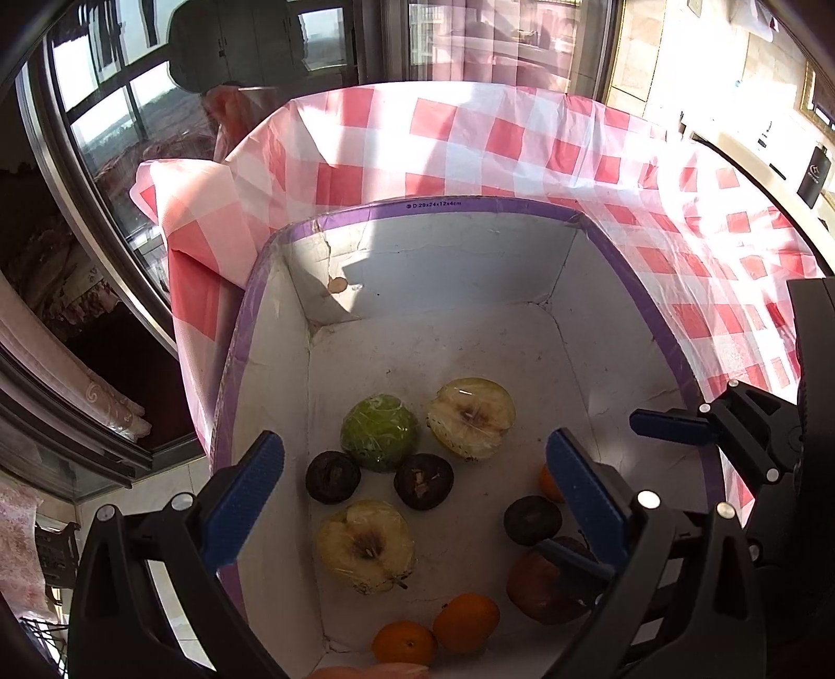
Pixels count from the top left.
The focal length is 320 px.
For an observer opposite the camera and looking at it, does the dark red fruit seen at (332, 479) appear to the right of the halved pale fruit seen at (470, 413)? Yes.
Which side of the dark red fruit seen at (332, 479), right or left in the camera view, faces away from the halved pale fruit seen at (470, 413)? Left.
